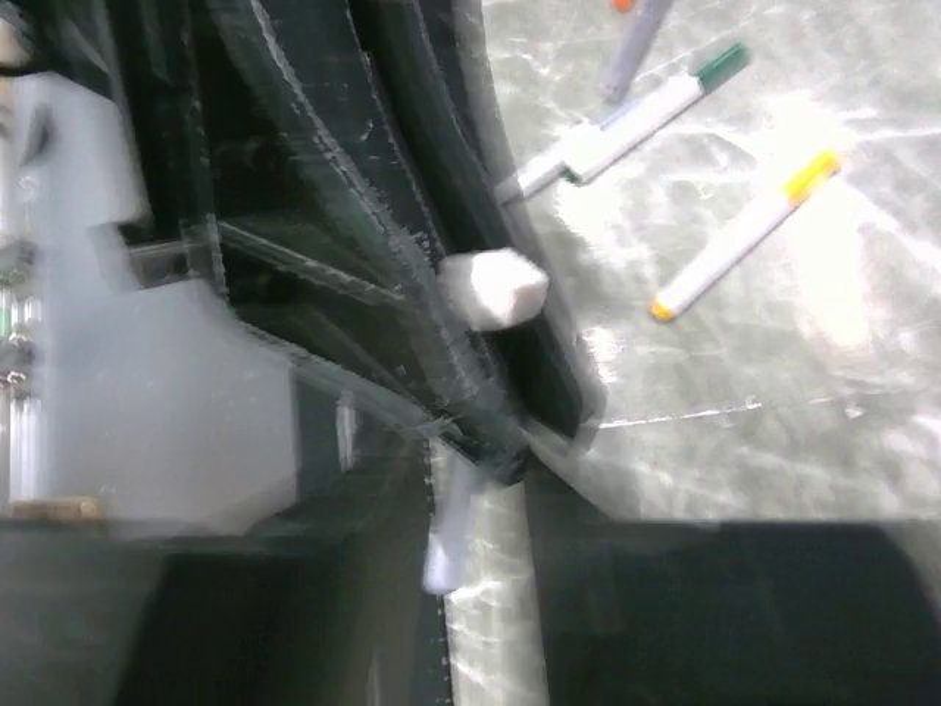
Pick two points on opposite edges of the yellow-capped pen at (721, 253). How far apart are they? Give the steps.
True size ~ 12.7 cm
Endpoints: (653, 315), (831, 153)
Apparent size = sqrt((831 - 653)**2 + (315 - 153)**2) = 241 px
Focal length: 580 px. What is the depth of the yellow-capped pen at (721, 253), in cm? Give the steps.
Distance = focal length * true size / apparent size = 580 * 12.7 / 241 = 30.6 cm
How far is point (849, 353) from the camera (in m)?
0.297
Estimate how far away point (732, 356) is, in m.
0.323
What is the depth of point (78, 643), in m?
0.030
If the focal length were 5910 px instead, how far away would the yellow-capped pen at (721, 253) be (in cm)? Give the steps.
Distance = focal length * true size / apparent size = 5910 * 12.7 / 241 = 311.4 cm
